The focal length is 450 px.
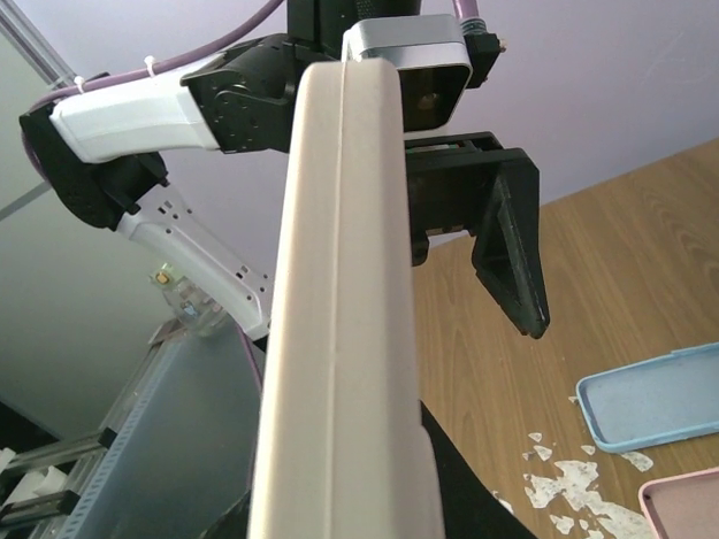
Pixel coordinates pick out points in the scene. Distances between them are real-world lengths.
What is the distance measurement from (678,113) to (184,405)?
0.897m

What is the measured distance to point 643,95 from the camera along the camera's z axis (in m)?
0.628

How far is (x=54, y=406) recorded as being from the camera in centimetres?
123.8

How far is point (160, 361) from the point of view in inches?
35.90

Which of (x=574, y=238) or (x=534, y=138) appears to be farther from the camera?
(x=534, y=138)

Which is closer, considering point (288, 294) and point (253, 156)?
point (288, 294)

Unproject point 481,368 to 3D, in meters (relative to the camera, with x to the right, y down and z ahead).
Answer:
(0.138, 0.112, 0.510)

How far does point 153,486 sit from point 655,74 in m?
0.917

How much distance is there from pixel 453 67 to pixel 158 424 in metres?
0.790

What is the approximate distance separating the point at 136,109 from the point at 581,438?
1.520ft

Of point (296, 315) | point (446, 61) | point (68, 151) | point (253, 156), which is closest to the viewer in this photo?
point (296, 315)

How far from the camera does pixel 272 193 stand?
2.575ft

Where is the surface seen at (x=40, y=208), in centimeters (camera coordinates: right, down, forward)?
(-61.7, -11.8, 86.8)

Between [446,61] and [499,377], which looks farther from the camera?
[499,377]

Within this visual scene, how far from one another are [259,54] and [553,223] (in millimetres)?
495

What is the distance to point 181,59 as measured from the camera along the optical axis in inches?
13.49

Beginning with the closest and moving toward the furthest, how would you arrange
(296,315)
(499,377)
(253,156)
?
1. (296,315)
2. (499,377)
3. (253,156)

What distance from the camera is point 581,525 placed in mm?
345

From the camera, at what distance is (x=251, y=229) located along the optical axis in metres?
0.828

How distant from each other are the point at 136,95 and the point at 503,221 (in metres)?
0.293

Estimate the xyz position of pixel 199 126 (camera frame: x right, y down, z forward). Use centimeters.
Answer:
(-11.5, -10.3, 32.4)

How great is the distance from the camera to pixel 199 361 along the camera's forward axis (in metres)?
0.851

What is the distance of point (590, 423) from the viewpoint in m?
0.390
